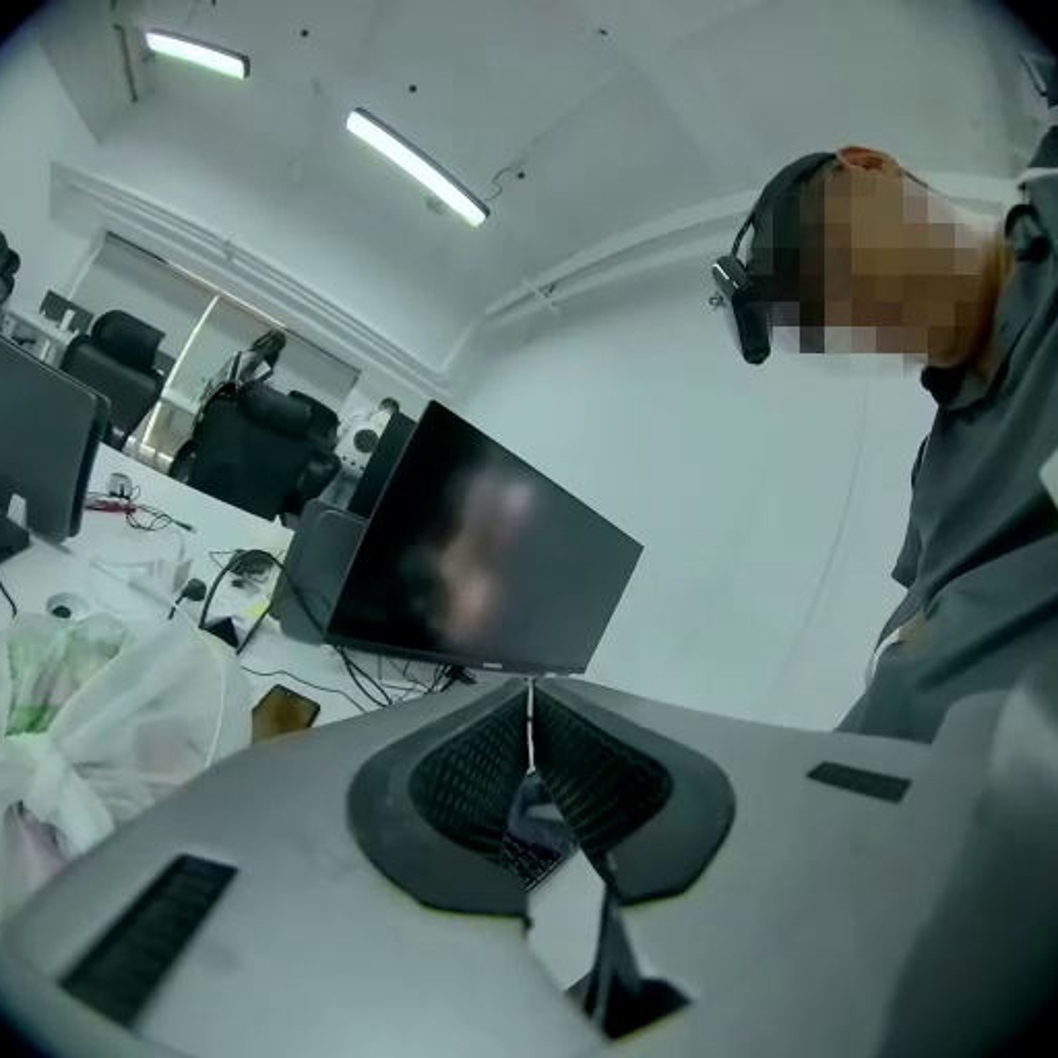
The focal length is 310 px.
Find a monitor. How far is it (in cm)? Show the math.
Position in the image: (480, 563)
Edge pixels: (443, 661), (538, 473)
Size in the image = √((538 - 443)² + (661 - 473)²) = 211 px
Actual size ≈ 35.6 cm
Distance = focal length · actual size / size in the image = 310 · 35.6 / 211 = 52.3 cm
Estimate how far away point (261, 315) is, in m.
2.048
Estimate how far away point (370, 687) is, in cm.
47.9
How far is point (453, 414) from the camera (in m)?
0.404
